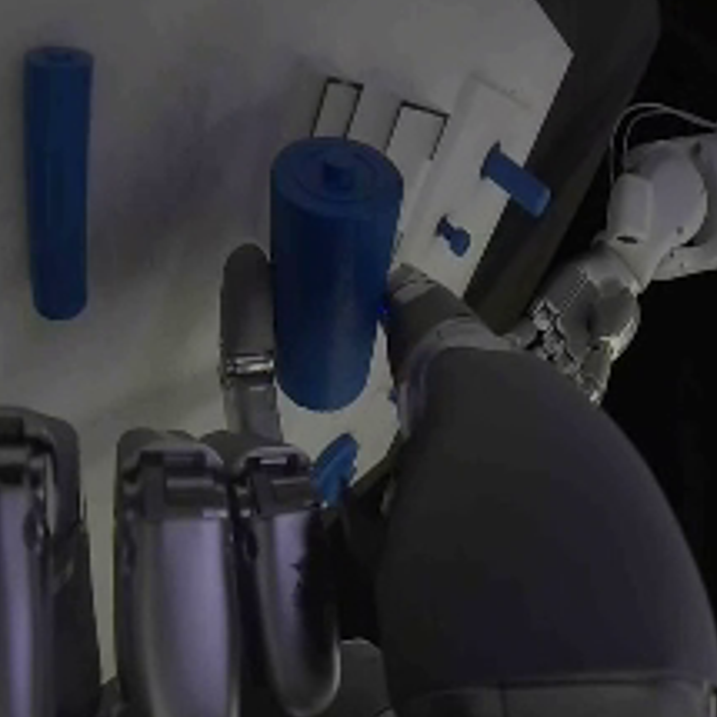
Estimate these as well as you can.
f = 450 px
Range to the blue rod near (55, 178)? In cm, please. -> Approx. 7.9 cm.
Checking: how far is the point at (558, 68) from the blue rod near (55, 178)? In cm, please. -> Approx. 34.3 cm.
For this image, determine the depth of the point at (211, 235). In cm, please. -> Approx. 14.2 cm.
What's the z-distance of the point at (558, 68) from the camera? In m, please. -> Approx. 0.300 m.
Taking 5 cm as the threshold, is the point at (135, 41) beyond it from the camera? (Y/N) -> Y.
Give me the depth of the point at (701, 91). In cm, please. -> Approx. 92.7 cm.
